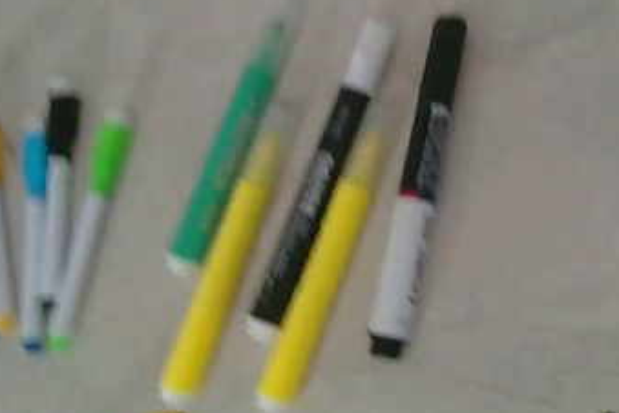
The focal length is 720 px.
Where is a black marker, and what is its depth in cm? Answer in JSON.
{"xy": [373, 42], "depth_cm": 31.5}
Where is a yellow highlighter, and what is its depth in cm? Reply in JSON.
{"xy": [313, 302], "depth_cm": 29.3}
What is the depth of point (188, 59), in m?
0.35
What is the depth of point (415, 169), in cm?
29.1
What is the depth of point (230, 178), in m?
0.32
